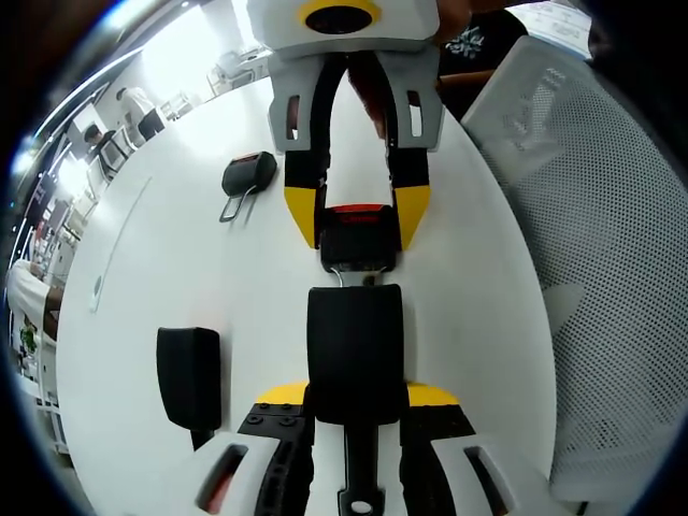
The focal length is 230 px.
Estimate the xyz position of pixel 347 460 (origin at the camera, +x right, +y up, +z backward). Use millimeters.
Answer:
(-4, -113, -104)

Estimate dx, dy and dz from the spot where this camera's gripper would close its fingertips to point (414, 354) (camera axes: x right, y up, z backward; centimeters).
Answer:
(3.6, 0.6, -2.3)

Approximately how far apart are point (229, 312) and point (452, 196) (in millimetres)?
219

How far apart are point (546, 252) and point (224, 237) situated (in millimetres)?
307

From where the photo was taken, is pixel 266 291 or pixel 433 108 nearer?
pixel 433 108

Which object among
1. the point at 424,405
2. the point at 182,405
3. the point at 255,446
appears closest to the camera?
the point at 255,446

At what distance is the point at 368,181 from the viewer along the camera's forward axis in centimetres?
20.4

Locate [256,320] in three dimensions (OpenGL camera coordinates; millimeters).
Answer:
(-73, -35, -158)

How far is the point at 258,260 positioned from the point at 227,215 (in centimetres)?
7.7

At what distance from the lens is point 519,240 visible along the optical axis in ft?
0.54

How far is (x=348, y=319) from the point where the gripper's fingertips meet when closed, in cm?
3.5

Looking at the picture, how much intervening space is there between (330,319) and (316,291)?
18mm

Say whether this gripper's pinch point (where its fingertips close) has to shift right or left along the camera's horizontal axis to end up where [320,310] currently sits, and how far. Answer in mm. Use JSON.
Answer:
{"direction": "left", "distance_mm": 21}

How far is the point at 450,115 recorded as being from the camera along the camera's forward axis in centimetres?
25.6

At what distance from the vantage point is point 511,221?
0.567 feet

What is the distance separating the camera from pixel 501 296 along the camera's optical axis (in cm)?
14.7

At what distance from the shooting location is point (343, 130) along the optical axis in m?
0.25

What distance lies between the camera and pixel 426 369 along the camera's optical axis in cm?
13.4

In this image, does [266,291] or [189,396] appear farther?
[266,291]

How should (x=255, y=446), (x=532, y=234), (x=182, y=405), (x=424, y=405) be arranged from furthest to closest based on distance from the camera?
1. (x=532, y=234)
2. (x=182, y=405)
3. (x=424, y=405)
4. (x=255, y=446)

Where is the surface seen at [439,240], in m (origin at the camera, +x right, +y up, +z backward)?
(0.068, 0.027, -0.171)

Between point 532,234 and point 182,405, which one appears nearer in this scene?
point 182,405

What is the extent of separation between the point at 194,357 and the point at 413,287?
16.3 cm

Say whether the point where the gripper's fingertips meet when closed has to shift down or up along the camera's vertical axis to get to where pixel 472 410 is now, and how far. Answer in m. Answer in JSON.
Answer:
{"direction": "down", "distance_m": 0.033}

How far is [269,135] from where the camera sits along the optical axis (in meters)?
0.27

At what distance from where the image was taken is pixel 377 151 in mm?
223

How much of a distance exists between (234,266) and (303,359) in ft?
0.33
